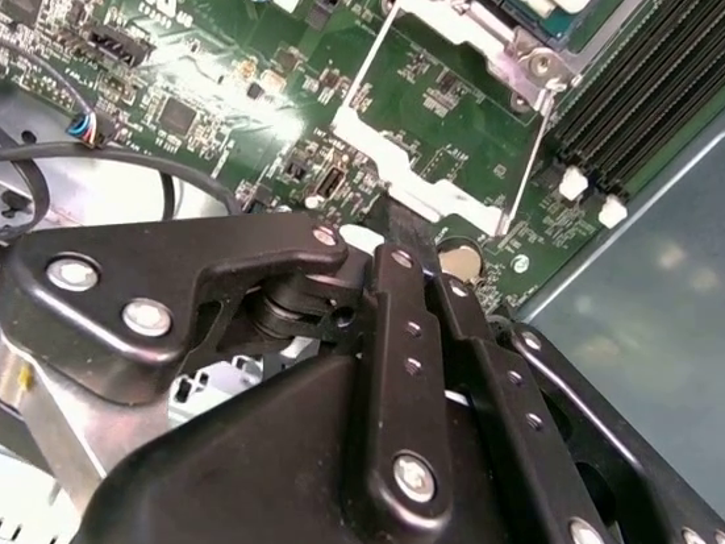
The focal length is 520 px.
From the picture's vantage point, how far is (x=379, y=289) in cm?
10.5

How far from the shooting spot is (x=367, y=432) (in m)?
0.07

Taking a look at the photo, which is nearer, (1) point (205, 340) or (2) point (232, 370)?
(1) point (205, 340)

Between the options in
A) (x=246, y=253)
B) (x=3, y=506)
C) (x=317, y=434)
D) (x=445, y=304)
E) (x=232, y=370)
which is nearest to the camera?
(x=317, y=434)

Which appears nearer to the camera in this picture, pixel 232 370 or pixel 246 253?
pixel 246 253

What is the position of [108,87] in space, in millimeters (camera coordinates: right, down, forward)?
(-90, -65, 181)

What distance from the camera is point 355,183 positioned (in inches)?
7.96

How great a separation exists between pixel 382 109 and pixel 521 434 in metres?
0.14

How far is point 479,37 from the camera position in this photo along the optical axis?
0.17 meters

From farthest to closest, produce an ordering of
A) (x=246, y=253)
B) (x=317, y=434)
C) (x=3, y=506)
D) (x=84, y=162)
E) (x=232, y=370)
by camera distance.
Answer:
1. (x=84, y=162)
2. (x=3, y=506)
3. (x=232, y=370)
4. (x=246, y=253)
5. (x=317, y=434)

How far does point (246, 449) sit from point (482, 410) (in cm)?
4.5

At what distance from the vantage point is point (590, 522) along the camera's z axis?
2.75 inches

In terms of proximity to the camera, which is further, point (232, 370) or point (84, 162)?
point (84, 162)

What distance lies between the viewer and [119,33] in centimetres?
17.0

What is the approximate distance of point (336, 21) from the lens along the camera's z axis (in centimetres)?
17.1

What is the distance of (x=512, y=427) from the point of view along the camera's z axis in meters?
0.08

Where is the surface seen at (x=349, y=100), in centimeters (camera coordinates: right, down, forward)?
(-0.5, -6.0, 18.2)

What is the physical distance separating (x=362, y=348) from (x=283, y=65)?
123 mm

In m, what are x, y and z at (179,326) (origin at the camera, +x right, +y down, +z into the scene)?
(-0.025, 0.007, 0.072)

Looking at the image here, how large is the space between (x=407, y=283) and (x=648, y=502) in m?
0.06

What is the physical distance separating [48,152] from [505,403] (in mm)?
175

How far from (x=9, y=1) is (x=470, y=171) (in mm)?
168

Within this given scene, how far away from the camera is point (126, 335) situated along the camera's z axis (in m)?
0.07
